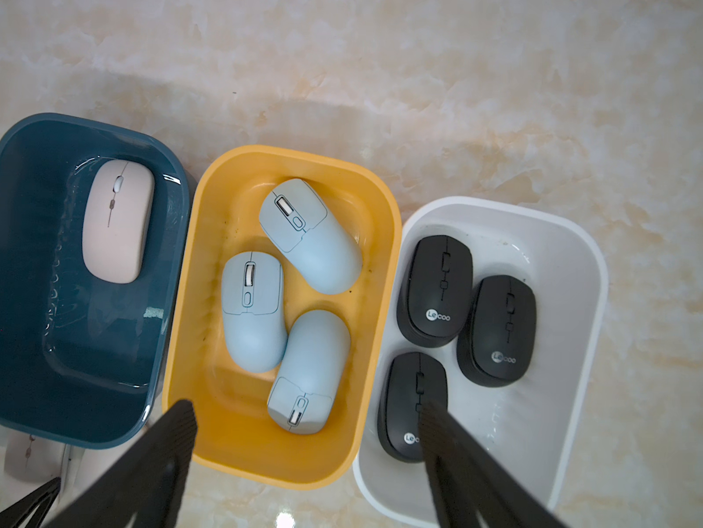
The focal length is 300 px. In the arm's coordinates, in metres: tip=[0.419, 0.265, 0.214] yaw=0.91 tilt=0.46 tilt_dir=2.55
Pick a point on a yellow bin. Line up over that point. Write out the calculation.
Yellow bin: at (244, 446)
Spot straight below the gripper: (316, 312)
Error right in the picture ≈ -0.062 m
Error up in the picture ≈ -0.108 m
Picture right, in the arm's axes = (cos(yaw), sin(yaw)) = (cos(0.91), sin(0.91)) = (0.614, 0.790)
Picture up, in the arm's axes = (-sin(yaw), cos(yaw)) = (-0.790, 0.614)
Move = error right * picture right + error up * picture up = -0.062 * (0.614, 0.790) + (-0.108) * (-0.790, 0.614) = (0.047, -0.115) m
Goal = tip + move = (0.419, 0.265) + (0.047, -0.115) = (0.466, 0.150) m
Distance to move = sqrt(0.047^2 + (-0.115)^2) = 0.124 m
Already lined up (within 0.02 m)? 0.124 >= 0.02, so no
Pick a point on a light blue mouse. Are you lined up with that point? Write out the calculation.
Light blue mouse: at (253, 277)
Spot straight below the gripper: (316, 312)
Error right in the picture ≈ -0.057 m
Error up in the picture ≈ 0.031 m
Picture right, in the arm's axes = (cos(yaw), sin(yaw)) = (cos(0.91), sin(0.91)) = (0.614, 0.790)
Picture up, in the arm's axes = (-sin(yaw), cos(yaw)) = (-0.790, 0.614)
Move = error right * picture right + error up * picture up = -0.057 * (0.614, 0.790) + 0.031 * (-0.790, 0.614) = (-0.059, -0.026) m
Goal = tip + move = (0.419, 0.265) + (-0.059, -0.026) = (0.360, 0.239) m
Distance to move = sqrt((-0.059)^2 + (-0.026)^2) = 0.064 m
Lined up (within 0.02 m)? 0.064 >= 0.02, so no
